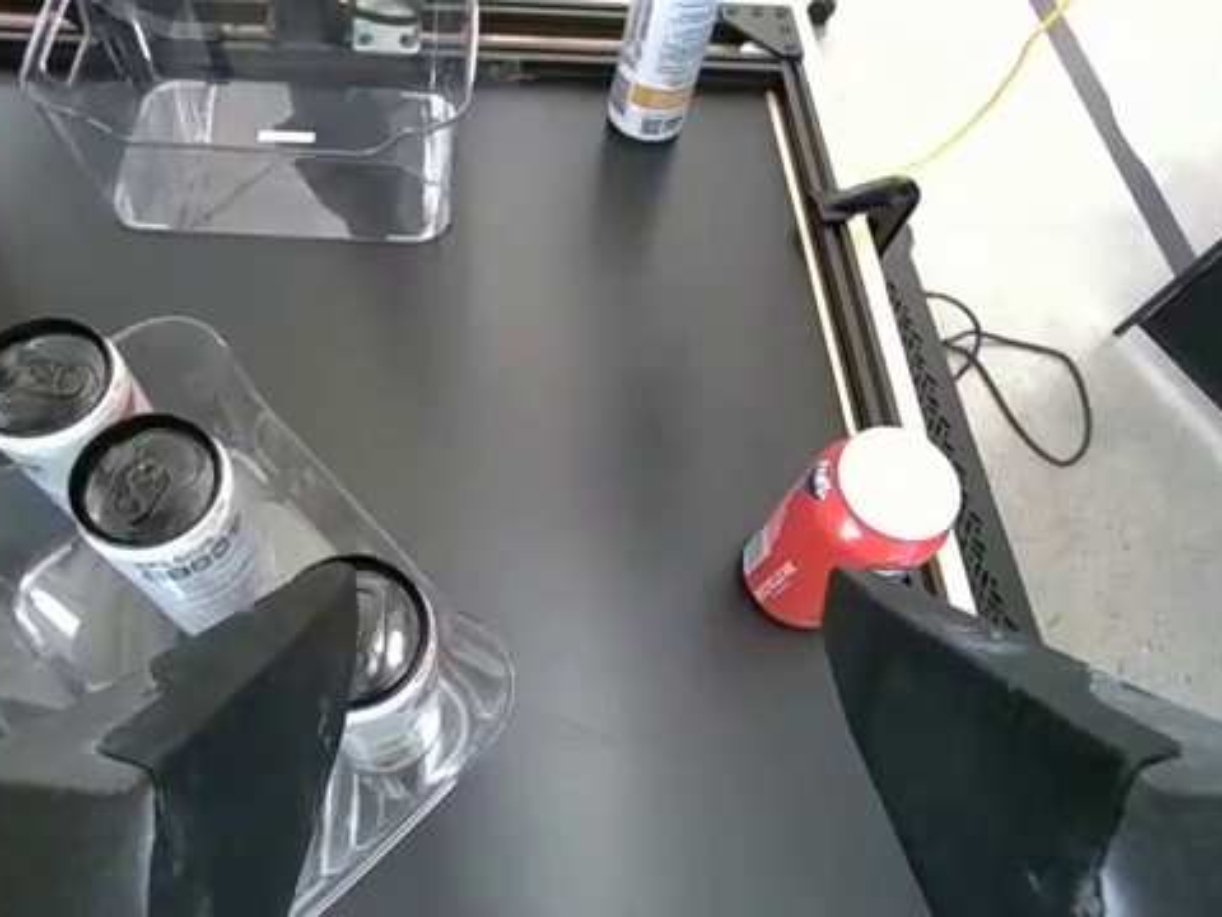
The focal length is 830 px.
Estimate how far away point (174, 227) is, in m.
0.55
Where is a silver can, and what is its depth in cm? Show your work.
Location: (49, 385)
Endpoints: (1, 449), (109, 341)
Apparent size = sqrt((109 - 1)^2 + (449 - 341)^2) = 153 px
Actual size ≈ 5.6 cm
Distance from the camera = focal length * actual size / apparent size = 830 * 5.6 / 153 = 30.4 cm
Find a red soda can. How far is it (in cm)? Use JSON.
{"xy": [864, 513], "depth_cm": 35.0}
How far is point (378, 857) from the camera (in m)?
0.38
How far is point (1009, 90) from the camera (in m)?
2.01
